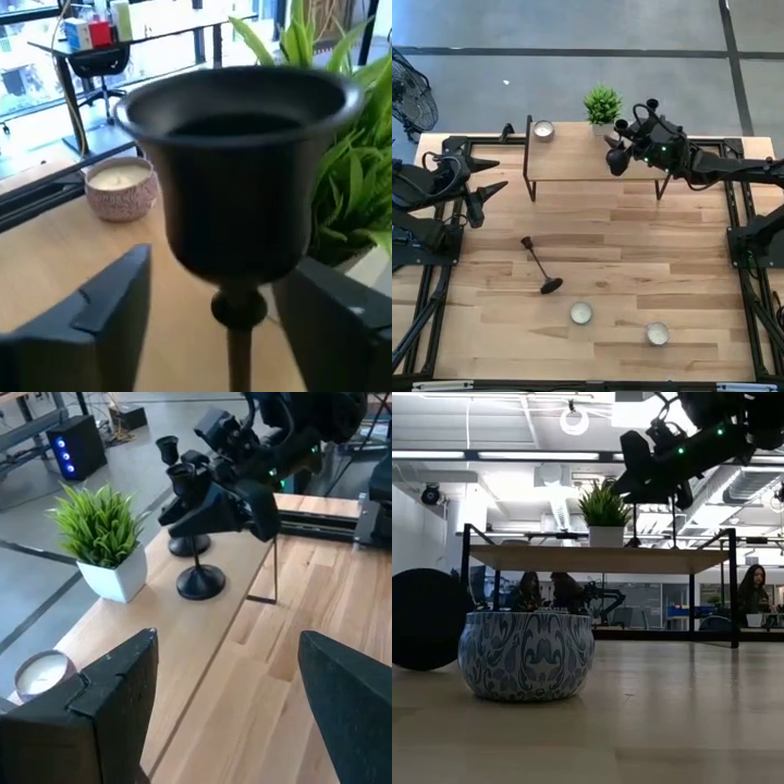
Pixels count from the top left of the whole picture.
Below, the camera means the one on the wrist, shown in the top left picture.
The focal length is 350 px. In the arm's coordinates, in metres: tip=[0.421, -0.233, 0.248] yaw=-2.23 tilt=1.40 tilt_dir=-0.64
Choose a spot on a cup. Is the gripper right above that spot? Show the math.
Cup: at (237, 162)
Where the gripper would land: (217, 257)
Gap right in the image ≈ 0.004 m
Gap up in the image ≈ -0.030 m (measured parallel to the ground, though from here the point appears above the landing spot)
Image right, in the arm's axes = (cos(yaw), sin(yaw)) = (cos(-2.23), sin(-2.23)) = (-0.612, -0.790)
Image up, in the arm's axes = (-sin(yaw), cos(yaw)) = (0.790, -0.612)
Move = gap right · image right + gap up · image up = 0.004 · (-0.612, -0.790) + (-0.030) · (0.790, -0.612) = (-0.026, 0.015) m
Goal = tip + move = (0.421, -0.233) + (-0.026, 0.015) = (0.395, -0.218) m
Length of the move = √((-0.026)² + 0.015²) = 0.030 m
Lined up (within 0.02 m)? 0.030 ≥ 0.02, so no
